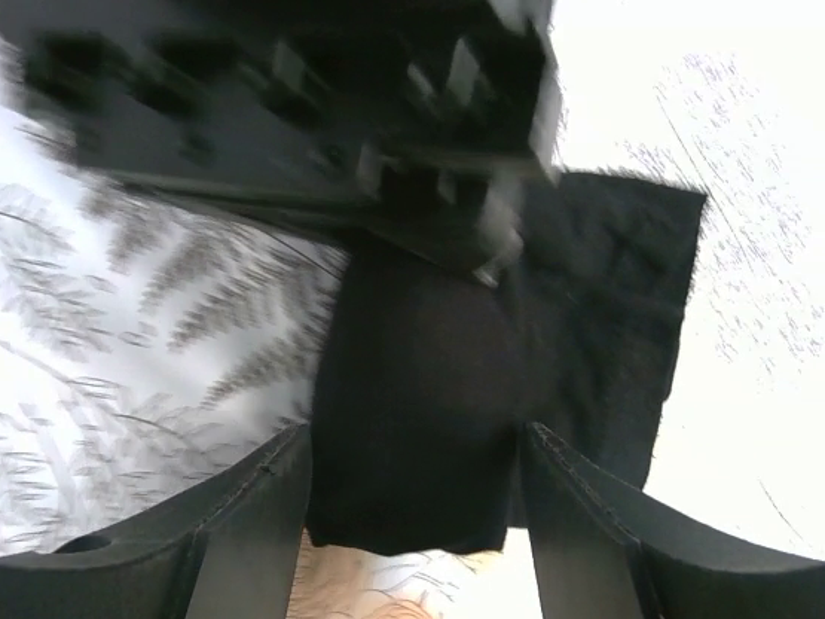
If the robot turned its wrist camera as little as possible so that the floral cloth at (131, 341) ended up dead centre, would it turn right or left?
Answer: left
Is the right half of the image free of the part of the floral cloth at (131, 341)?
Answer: yes
